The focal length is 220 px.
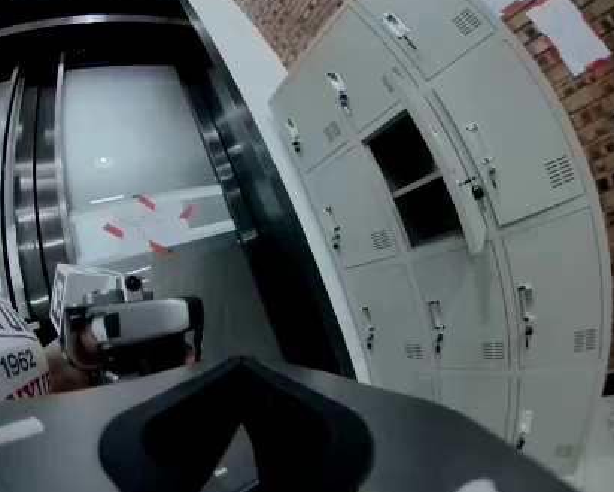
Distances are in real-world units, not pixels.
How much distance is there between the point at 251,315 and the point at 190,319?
0.86 m

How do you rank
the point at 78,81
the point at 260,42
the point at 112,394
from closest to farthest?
the point at 112,394 < the point at 78,81 < the point at 260,42

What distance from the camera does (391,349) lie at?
898 millimetres

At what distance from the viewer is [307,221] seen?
3.271ft

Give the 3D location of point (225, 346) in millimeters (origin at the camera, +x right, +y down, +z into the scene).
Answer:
(-315, 413, 823)

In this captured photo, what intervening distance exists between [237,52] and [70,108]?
1061mm

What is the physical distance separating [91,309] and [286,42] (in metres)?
1.90

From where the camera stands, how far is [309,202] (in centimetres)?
103.2

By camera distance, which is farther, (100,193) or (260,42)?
(260,42)

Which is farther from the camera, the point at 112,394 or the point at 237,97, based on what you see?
the point at 237,97

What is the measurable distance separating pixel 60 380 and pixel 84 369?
0.157 ft

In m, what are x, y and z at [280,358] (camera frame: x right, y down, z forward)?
(-0.104, 0.519, 0.974)

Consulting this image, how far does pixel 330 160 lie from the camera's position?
89.4 centimetres

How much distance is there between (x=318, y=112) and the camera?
862 mm

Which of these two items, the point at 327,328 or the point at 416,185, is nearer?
the point at 416,185

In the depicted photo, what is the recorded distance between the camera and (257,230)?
1.05 m

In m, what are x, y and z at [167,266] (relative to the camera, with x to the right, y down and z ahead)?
(-0.532, 0.079, 0.756)

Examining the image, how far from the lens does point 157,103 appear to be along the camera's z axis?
35.24 inches

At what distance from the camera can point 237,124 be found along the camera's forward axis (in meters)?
0.94

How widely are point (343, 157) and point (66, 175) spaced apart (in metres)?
1.12

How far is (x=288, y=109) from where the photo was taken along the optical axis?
957mm

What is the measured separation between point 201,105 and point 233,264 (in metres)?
0.94

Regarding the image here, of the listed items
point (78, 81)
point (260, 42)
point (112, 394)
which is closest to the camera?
point (112, 394)
